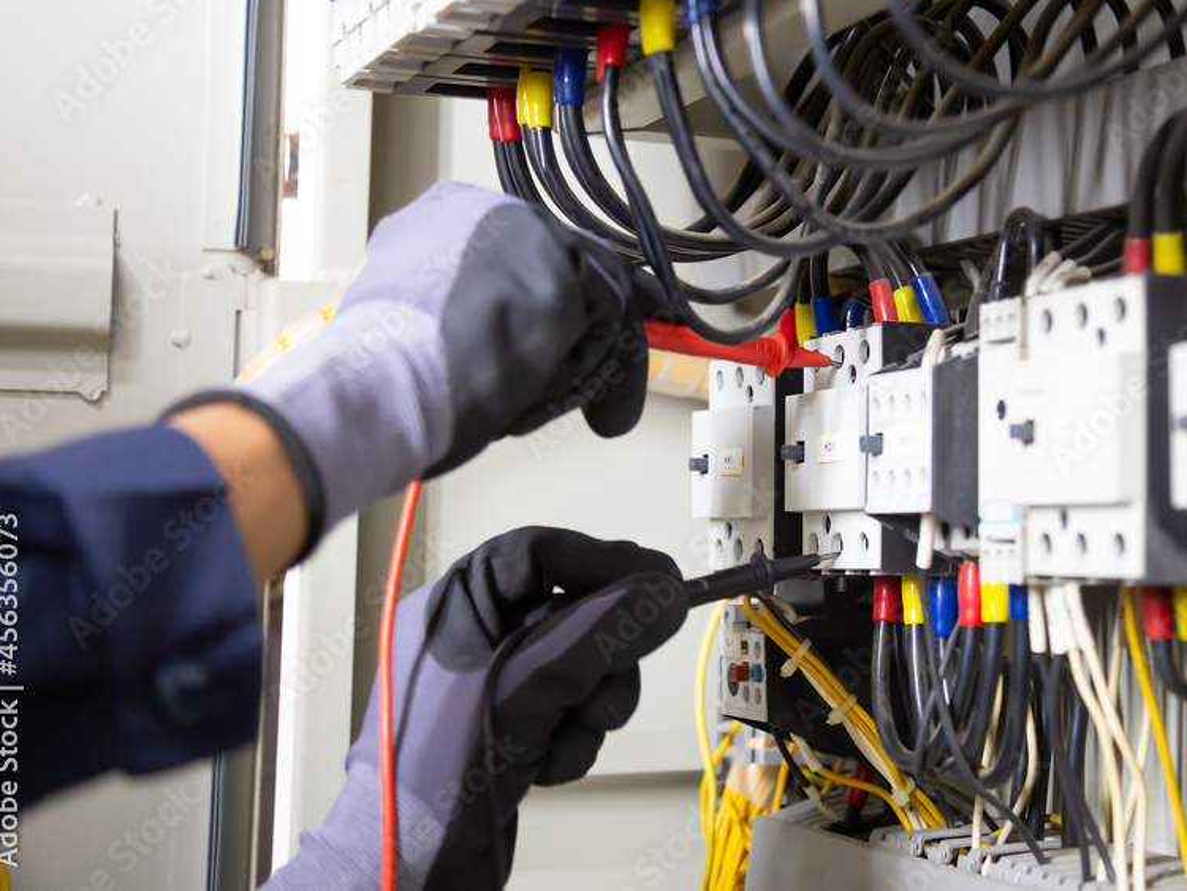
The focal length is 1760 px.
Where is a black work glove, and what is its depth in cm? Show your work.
Position in the image: (451, 348)
Edges: (181, 405), (627, 268)
Size in the image = √((627 - 181)² + (405 - 268)²) = 467 px
True size ≈ 18.0 cm
Depth = focal length × true size / size in the image = 1760 × 18.0 / 467 = 67.8 cm
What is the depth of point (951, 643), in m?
0.799
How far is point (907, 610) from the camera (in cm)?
82.7
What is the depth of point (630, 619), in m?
0.795
